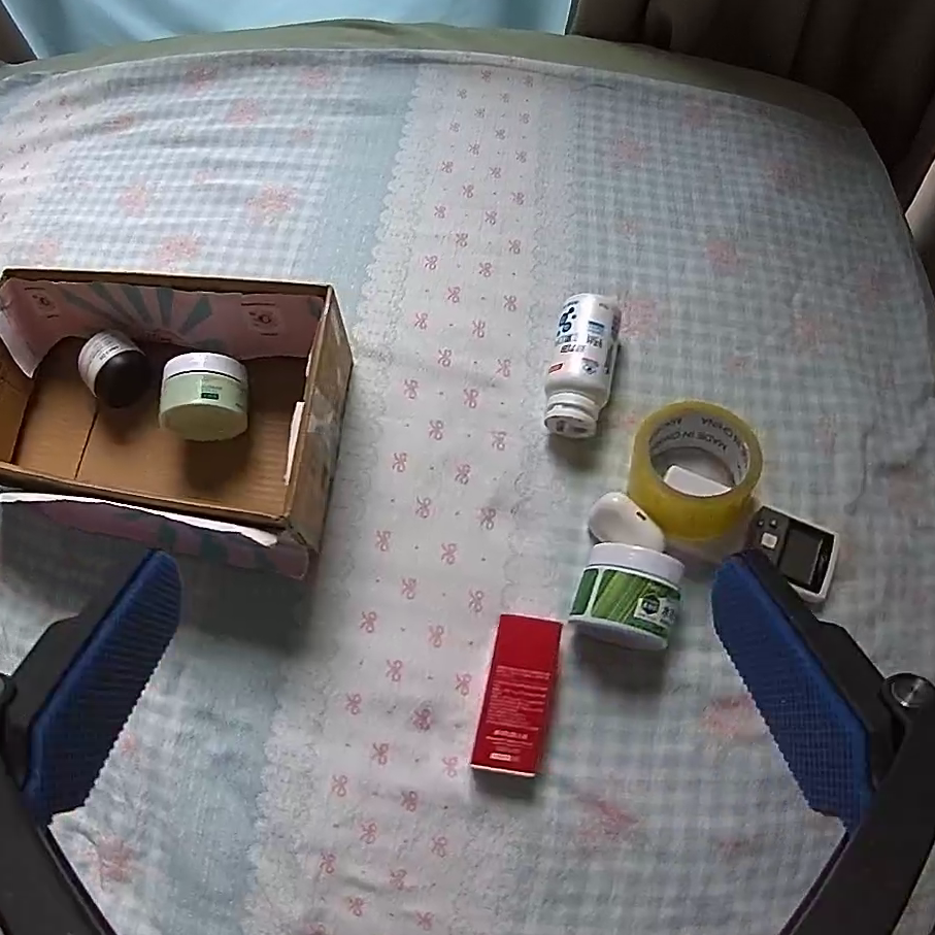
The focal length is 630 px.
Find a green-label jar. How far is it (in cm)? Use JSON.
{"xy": [627, 598], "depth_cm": 36.4}
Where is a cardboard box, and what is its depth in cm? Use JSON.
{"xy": [26, 426], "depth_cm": 49.0}
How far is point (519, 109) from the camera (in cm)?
64.8
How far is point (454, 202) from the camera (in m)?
0.588
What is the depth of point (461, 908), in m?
0.311
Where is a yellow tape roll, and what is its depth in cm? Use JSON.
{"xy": [690, 426], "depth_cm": 45.4}
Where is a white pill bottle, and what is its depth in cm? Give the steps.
Location: (587, 328)
Edge pixels: (568, 437), (592, 294)
Apparent span = √((592 - 568)² + (437 - 294)²) = 145 px
True span ≈ 11.4 cm
Depth = focal length × true span / apparent span = 630 × 11.4 / 145 = 49.5 cm
